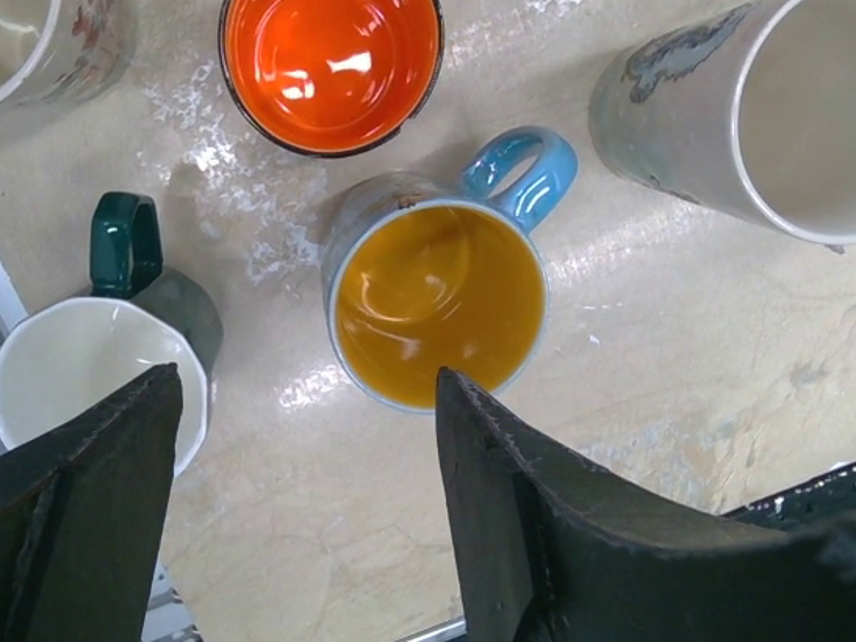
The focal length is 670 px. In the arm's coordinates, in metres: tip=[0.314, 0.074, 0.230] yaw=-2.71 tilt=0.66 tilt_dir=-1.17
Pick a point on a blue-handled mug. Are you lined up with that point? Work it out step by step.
Blue-handled mug: at (437, 299)
Spot straight below the gripper: (316, 243)
Error right in the image ~ 0.066 m
Error up in the image ~ -0.029 m
Image right, in the arm's axes = (cos(yaw), sin(yaw)) = (cos(-2.71), sin(-2.71)) = (-0.908, -0.418)
Image up, in the arm's axes = (-sin(yaw), cos(yaw)) = (0.418, -0.908)
Move = error right * image right + error up * image up = 0.066 * (-0.908, -0.418) + (-0.029) * (0.418, -0.908) = (-0.072, -0.001) m
Goal = tip + move = (0.314, 0.074) + (-0.072, -0.001) = (0.242, 0.073) m
Length of the move = sqrt((-0.072)**2 + (-0.001)**2) = 0.072 m
Lined up (within 0.02 m)? 0.072 >= 0.02, so no
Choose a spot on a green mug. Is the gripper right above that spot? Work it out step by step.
Green mug: at (99, 360)
Spot straight below the gripper: (316, 243)
Error right in the image ~ -0.082 m
Error up in the image ~ -0.030 m
Image right, in the arm's axes = (cos(yaw), sin(yaw)) = (cos(-2.71), sin(-2.71)) = (-0.908, -0.418)
Image up, in the arm's axes = (-sin(yaw), cos(yaw)) = (0.418, -0.908)
Move = error right * image right + error up * image up = -0.082 * (-0.908, -0.418) + (-0.030) * (0.418, -0.908) = (0.062, 0.062) m
Goal = tip + move = (0.314, 0.074) + (0.062, 0.062) = (0.376, 0.136) m
Length of the move = sqrt(0.062**2 + 0.062**2) = 0.088 m
Lined up (within 0.02 m)? 0.088 >= 0.02, so no
